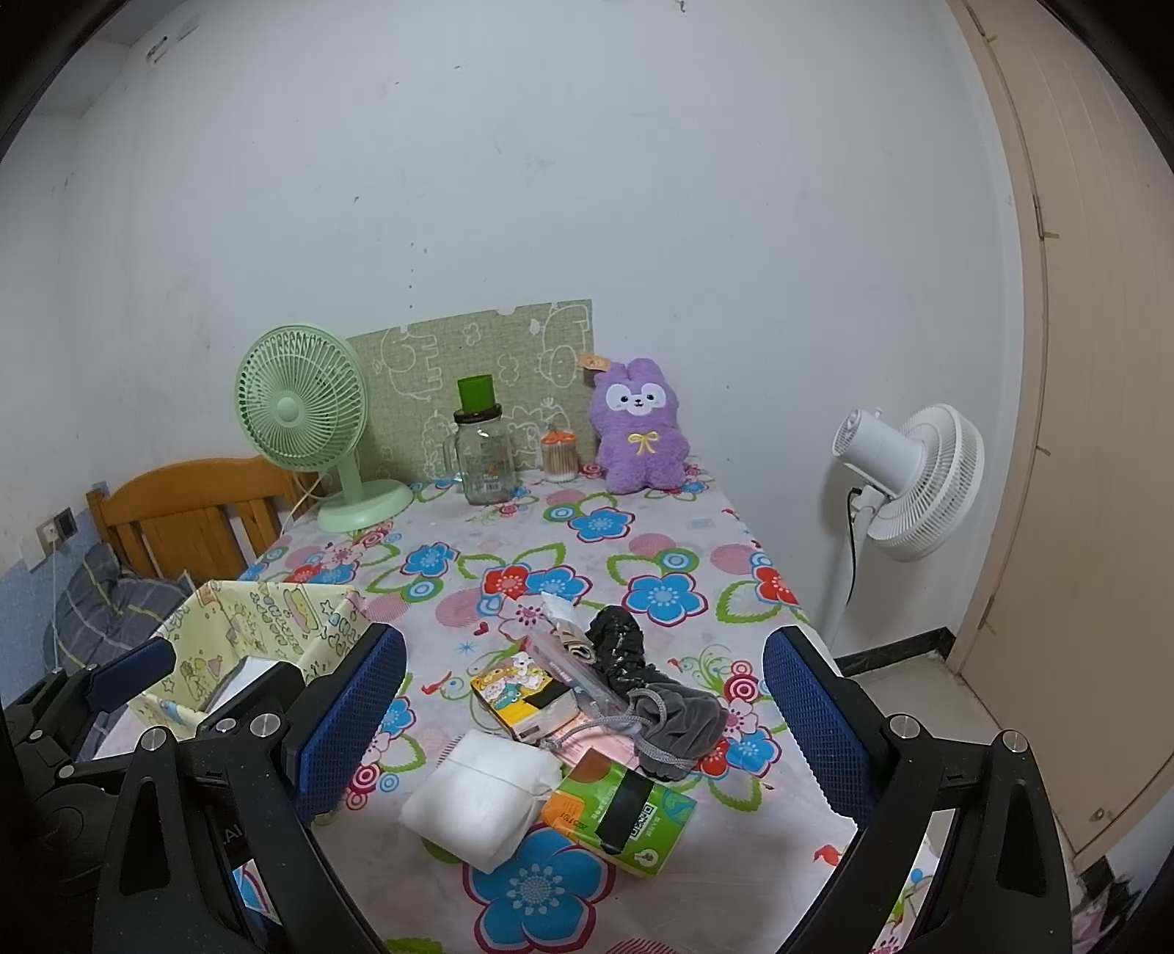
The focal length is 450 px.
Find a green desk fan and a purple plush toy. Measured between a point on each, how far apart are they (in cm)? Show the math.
Green desk fan: pixel (299, 382), depth ≈ 49.9 cm
Purple plush toy: pixel (633, 405), depth ≈ 66.2 cm
Offset across the image ≈ 45.0 cm
Depth offset = 66.2 - 49.9 = 16.3 cm
Total distance = sqrt(offset across the image^2 + depth offset^2) = sqrt(45.0^2 + 16.3^2) = 47.9 cm
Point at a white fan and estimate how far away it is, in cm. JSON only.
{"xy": [923, 472], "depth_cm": 59.0}
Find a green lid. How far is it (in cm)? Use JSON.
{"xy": [478, 398], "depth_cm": 62.5}
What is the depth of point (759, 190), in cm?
60.8
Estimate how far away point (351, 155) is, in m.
0.548
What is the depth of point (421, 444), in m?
0.782
